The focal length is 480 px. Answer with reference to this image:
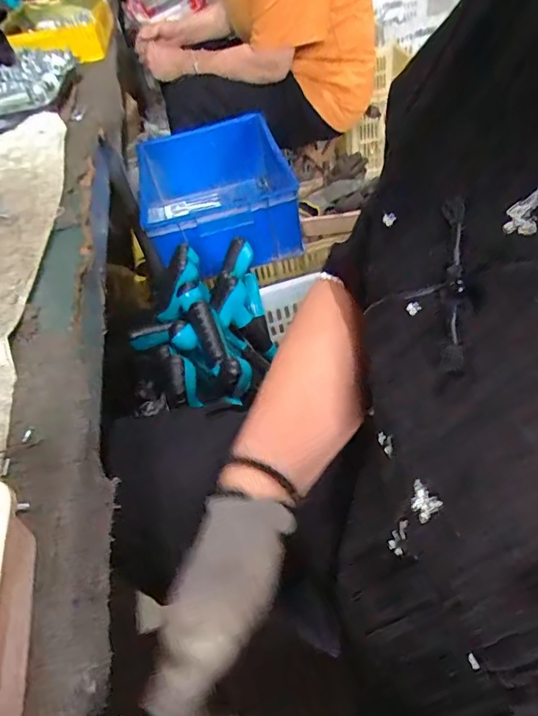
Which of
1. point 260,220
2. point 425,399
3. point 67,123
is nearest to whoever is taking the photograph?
point 425,399

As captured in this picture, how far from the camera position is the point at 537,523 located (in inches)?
6.78

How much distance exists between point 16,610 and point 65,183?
1.641ft

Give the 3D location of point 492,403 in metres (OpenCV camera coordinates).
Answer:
(0.092, 0.019, 0.192)

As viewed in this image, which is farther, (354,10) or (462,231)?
(354,10)

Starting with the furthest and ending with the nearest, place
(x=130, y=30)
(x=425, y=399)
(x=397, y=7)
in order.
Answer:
1. (x=397, y=7)
2. (x=130, y=30)
3. (x=425, y=399)

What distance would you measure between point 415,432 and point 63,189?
0.53 meters

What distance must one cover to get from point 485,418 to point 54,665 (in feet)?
0.76

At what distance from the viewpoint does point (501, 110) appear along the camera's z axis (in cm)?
21.2

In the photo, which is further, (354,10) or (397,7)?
(397,7)

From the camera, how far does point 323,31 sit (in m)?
1.16

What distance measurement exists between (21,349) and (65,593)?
0.22 metres

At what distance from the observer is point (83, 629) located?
0.799 feet

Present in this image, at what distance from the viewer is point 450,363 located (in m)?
0.21

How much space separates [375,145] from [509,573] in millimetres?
1739

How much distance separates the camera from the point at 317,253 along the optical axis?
3.317 ft

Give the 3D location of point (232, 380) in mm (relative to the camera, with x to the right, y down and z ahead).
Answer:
(-44, 29, 587)

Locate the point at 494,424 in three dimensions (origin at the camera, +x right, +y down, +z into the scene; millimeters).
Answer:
(92, 27, 190)

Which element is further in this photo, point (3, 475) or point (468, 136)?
point (3, 475)

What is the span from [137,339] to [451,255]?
0.61 meters

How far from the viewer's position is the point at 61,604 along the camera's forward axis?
0.812 ft

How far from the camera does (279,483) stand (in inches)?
12.18

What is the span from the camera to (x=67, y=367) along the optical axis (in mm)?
381
